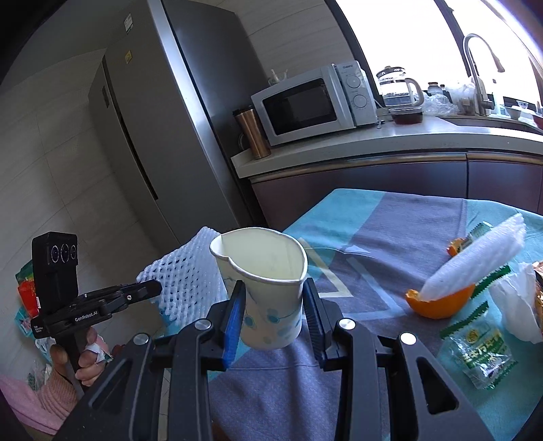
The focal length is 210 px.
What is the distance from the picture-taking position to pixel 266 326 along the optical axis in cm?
12.4

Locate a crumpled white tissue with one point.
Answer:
(516, 309)

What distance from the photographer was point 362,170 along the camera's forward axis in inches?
20.63

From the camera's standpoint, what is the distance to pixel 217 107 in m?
0.658

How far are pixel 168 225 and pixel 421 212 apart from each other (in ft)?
3.667

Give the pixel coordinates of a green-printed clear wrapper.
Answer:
(475, 343)

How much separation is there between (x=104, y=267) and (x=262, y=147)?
1.247 metres

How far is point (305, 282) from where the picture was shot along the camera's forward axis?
11.5 centimetres

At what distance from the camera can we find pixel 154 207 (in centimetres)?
100.8

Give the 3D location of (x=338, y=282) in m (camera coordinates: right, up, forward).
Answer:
(0.080, -0.057, 0.241)

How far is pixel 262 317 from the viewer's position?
0.395ft

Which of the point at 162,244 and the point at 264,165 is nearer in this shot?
the point at 264,165

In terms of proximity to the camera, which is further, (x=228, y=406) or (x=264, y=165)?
(x=264, y=165)

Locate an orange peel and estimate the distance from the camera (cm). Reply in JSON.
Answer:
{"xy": [438, 304], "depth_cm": 13.5}

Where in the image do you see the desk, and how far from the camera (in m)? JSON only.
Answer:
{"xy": [390, 217], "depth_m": 0.301}

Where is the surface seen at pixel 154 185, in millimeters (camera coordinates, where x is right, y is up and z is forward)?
(-578, 246, 885)

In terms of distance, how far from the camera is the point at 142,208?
1107mm

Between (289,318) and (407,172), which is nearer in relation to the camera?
(289,318)

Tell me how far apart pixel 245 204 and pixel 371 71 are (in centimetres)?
94.3

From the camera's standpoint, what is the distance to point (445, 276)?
12.6 cm

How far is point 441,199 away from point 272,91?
2.293ft
